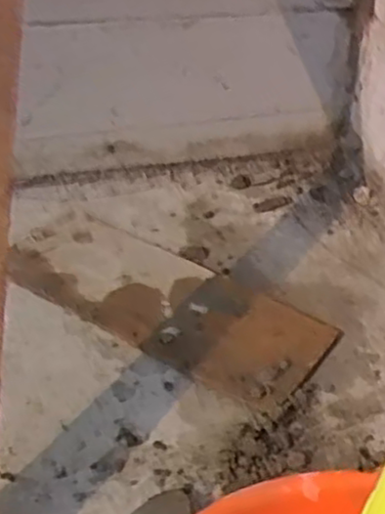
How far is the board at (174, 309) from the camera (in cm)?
79.1
